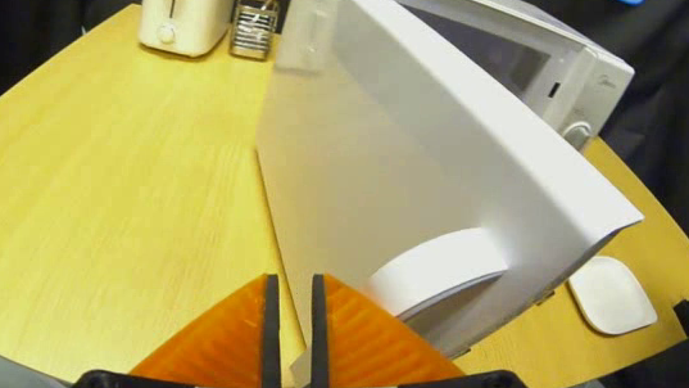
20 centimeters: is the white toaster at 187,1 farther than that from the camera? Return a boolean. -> True
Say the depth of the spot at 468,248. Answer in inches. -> 5.1 inches.
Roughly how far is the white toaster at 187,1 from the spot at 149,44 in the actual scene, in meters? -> It comes to 0.098 meters.
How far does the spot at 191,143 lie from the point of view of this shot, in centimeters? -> Looks like 41.5 centimeters.
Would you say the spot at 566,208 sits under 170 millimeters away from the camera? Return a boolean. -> True
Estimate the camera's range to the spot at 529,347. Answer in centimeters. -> About 33.6 centimeters.
